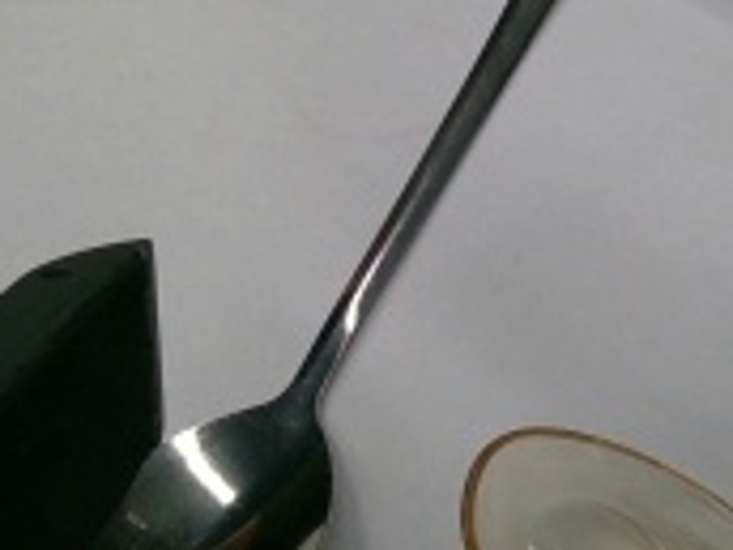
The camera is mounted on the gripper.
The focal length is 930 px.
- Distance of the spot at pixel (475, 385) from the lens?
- 0.149 m.
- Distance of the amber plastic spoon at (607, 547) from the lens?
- 0.130 m.
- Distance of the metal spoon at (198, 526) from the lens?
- 0.118 m.
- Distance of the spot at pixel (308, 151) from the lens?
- 0.187 m.
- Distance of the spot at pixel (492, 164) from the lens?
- 0.177 m.
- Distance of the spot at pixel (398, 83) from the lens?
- 0.195 m.
